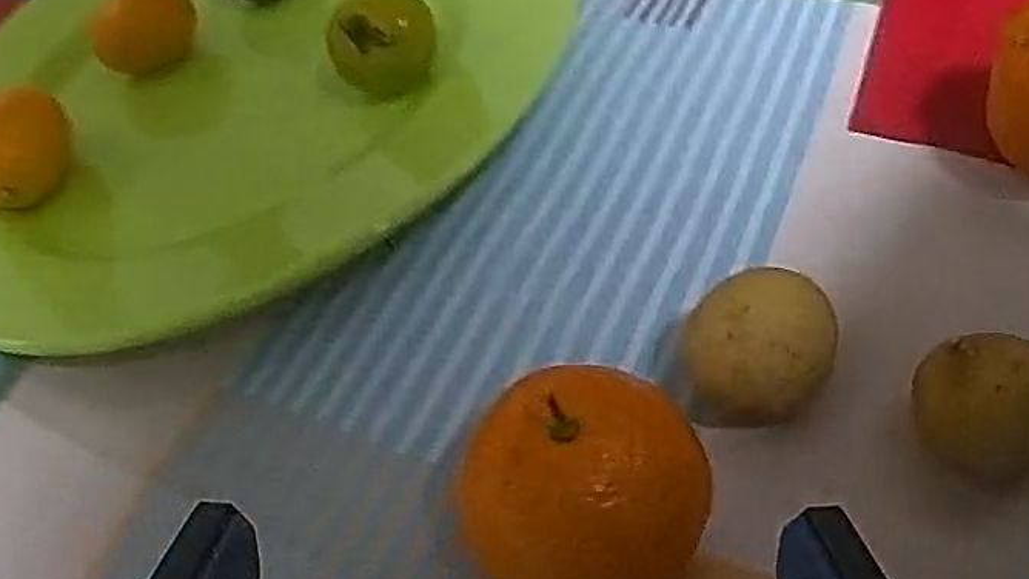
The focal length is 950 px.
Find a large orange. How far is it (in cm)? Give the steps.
Pixel: (584, 493)
Edges: (466, 452), (703, 531)
Size in the image = √((703 − 466)² + (531 − 452)²) = 250 px
True size ≈ 3.8 cm
Depth = focal length × true size / size in the image = 950 × 3.8 / 250 = 14.4 cm
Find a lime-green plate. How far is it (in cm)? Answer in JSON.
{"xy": [224, 180], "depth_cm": 23.8}
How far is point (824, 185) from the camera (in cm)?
20.4
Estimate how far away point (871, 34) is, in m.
0.23
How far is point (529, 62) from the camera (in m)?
0.23
